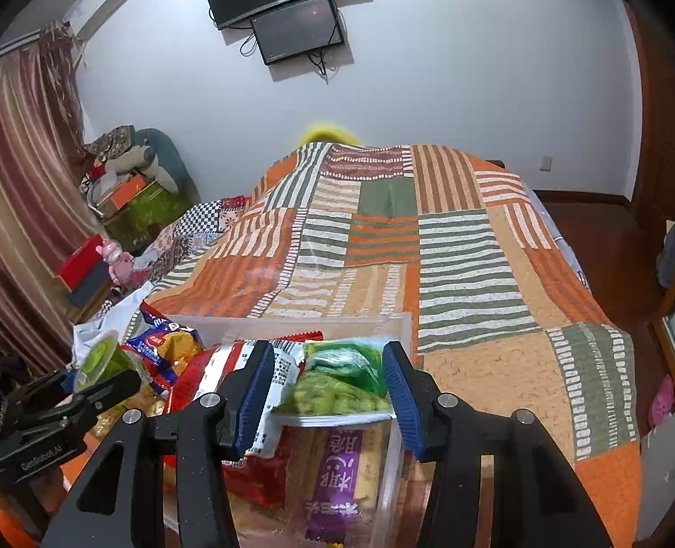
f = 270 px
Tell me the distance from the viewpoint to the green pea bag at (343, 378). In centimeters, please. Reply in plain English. In camera coordinates, the green pea bag at (343, 378) has a depth of 14.1 cm.
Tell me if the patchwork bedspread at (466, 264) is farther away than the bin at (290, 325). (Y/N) Y
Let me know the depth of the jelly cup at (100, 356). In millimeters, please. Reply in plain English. The depth of the jelly cup at (100, 356) is 121 mm.
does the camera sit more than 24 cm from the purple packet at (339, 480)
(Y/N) N
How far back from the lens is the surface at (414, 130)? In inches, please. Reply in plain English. The surface at (414, 130) lies at roughly 47.5 in from the camera.
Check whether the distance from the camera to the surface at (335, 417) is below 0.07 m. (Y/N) N
